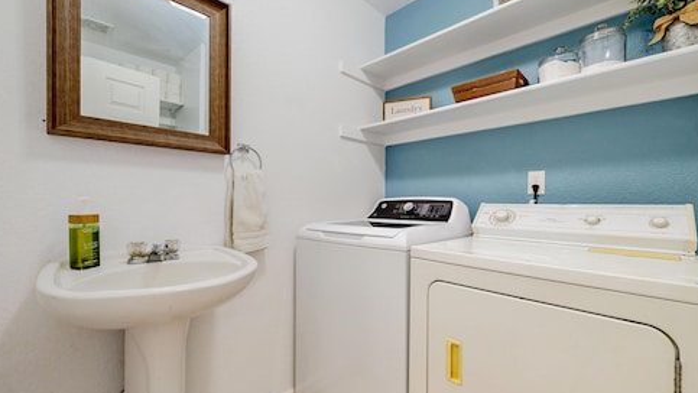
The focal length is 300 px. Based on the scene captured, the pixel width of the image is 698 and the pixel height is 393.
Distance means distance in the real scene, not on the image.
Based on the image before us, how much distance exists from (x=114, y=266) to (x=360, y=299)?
86cm

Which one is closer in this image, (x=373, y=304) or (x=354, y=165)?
(x=373, y=304)

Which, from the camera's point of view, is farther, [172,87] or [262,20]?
[262,20]

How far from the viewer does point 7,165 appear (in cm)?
92

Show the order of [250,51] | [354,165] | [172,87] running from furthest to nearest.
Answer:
[354,165] > [250,51] > [172,87]

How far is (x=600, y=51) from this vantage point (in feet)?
3.74

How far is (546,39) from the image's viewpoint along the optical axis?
4.64 feet

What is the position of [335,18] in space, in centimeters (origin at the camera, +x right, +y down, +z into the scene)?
(-7, -109, 183)

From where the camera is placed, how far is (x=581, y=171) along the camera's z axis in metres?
1.31

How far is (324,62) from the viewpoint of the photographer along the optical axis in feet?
5.80

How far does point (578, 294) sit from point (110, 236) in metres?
1.48

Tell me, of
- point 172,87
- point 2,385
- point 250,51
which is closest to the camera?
point 2,385

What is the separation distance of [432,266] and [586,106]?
3.38ft

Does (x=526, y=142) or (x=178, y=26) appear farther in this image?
(x=526, y=142)

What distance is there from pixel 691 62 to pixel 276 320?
1.97 metres

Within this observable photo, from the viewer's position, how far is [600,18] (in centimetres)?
124

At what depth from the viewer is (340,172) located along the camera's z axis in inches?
72.4

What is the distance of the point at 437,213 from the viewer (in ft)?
4.94

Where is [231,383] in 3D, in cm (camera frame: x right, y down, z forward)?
(-53, 86, 137)

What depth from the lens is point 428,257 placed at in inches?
40.1

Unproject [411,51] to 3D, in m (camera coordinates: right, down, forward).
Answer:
(0.37, -0.84, 1.71)

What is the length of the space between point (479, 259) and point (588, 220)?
61cm

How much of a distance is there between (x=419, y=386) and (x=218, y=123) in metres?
1.31
